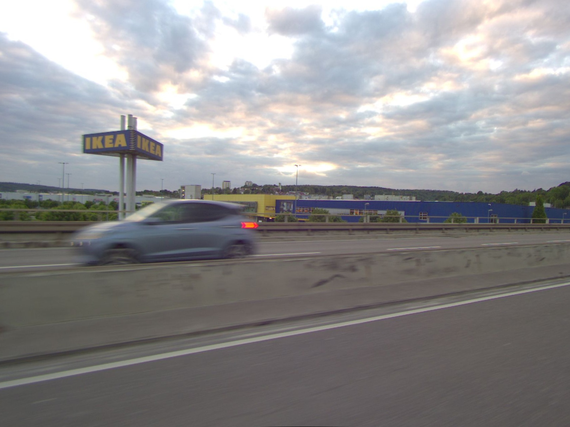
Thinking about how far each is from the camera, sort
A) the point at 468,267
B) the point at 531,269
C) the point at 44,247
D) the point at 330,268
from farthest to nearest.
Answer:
the point at 44,247 > the point at 531,269 > the point at 468,267 > the point at 330,268

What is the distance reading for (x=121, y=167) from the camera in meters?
60.8

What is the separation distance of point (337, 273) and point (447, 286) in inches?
97.6

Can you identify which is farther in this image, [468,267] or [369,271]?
[468,267]

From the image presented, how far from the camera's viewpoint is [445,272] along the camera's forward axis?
7455 mm

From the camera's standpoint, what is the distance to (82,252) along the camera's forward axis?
10419 millimetres

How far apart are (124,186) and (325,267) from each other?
202ft

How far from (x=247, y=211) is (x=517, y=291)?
6.33 metres

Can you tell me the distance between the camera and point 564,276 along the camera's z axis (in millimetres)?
8581

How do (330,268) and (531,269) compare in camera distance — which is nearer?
(330,268)

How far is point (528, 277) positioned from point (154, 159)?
6859cm

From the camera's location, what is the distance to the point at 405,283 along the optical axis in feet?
22.4

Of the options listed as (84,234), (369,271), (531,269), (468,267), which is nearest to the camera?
(369,271)

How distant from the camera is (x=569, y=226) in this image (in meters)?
29.4

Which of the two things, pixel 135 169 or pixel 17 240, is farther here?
pixel 135 169

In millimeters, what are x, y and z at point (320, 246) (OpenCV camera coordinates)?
(1404, 1225, 13643)

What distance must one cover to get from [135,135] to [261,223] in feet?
181

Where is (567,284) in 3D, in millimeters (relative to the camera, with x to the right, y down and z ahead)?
(6491, 1575, 7647)

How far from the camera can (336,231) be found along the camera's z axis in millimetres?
17713

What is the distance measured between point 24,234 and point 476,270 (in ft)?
44.5

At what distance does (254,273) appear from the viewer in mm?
5455

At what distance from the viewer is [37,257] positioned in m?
9.39

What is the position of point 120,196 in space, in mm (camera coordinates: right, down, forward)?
(-27392, -2672, 60782)
